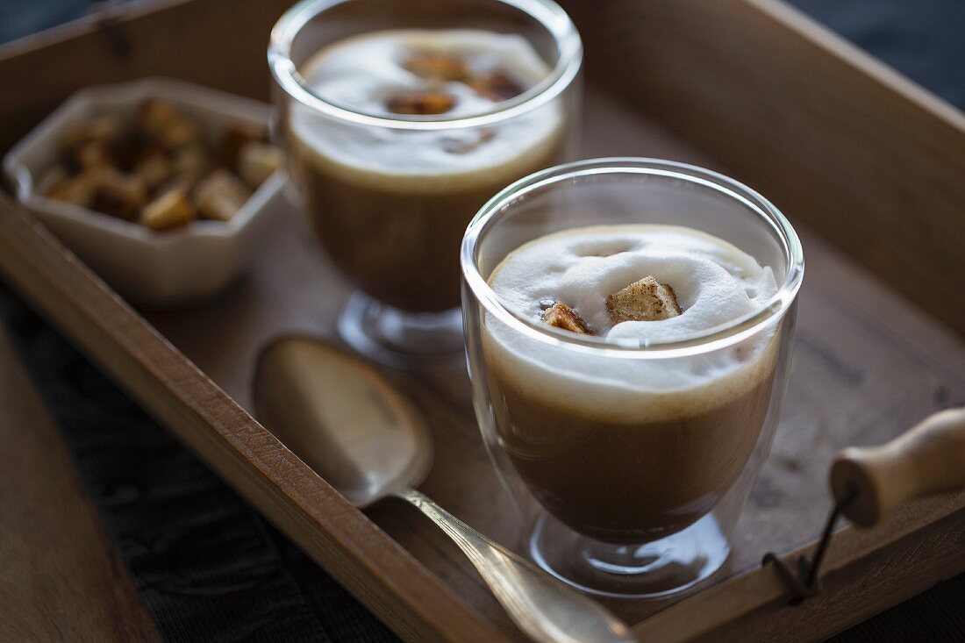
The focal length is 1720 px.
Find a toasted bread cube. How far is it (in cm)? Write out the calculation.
Pixel: (644, 303)
Edge pixels: (606, 306), (675, 298)
Apparent size = √((675 - 606)² + (306 - 298)²) = 69 px
Physical size ≈ 1.6 cm
Distance = focal length × physical size / apparent size = 1720 × 1.6 / 69 = 39.9 cm
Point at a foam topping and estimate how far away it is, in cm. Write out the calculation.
Pixel: (605, 275)
Edge pixels: (486, 317), (770, 332)
Apparent size = √((770 - 486)² + (332 - 317)²) = 284 px
Physical size ≈ 6.5 cm
Distance = focal length × physical size / apparent size = 1720 × 6.5 / 284 = 39.4 cm
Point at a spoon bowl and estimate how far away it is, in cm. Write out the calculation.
Pixel: (341, 419)
Edge pixels: (262, 353), (421, 482)
Apparent size = √((421 - 262)² + (482 - 353)²) = 205 px
Physical size ≈ 5.6 cm
Distance = focal length × physical size / apparent size = 1720 × 5.6 / 205 = 47.0 cm
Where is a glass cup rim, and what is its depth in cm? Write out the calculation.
Pixel: (636, 347)
Edge pixels: (462, 252), (801, 269)
Apparent size = √((801 - 462)² + (269 - 252)²) = 339 px
Physical size ≈ 7.8 cm
Distance = focal length × physical size / apparent size = 1720 × 7.8 / 339 = 39.6 cm
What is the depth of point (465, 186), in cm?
47.2
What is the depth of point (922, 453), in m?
0.351
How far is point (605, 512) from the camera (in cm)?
41.0
